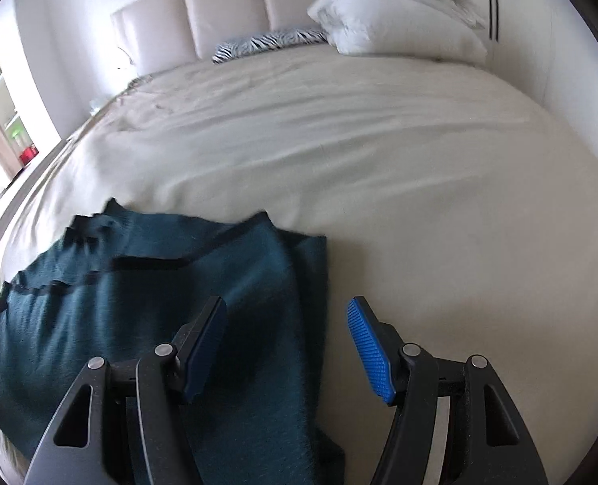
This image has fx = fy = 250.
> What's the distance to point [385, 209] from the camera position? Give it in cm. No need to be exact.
20
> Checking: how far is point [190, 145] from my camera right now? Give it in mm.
323
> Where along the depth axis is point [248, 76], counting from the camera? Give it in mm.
595
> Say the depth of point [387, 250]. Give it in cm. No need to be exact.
18
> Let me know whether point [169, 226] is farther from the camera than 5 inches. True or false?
True
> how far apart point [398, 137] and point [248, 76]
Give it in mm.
550
